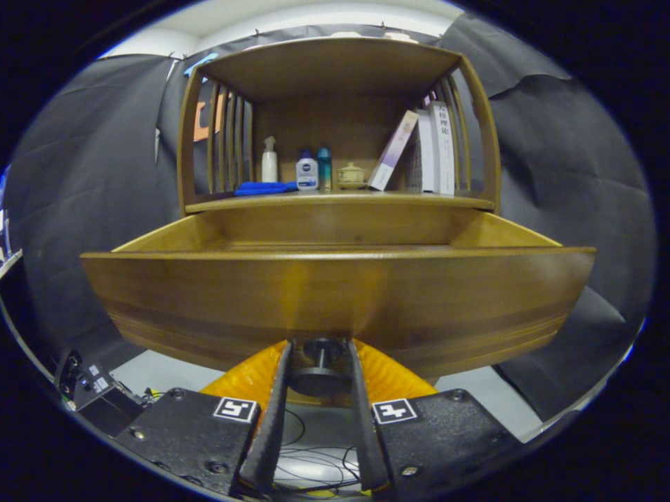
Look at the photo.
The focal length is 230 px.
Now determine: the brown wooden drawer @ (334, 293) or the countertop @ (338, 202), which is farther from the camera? I think the countertop.
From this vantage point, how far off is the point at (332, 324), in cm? Somewhere near 14.7 cm.
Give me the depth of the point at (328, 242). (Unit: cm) 43.3 cm or so.
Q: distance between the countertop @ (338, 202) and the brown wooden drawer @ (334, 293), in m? roughly 0.215 m
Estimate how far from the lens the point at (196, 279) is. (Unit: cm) It's 13.7 cm away.
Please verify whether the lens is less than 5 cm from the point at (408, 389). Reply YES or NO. NO
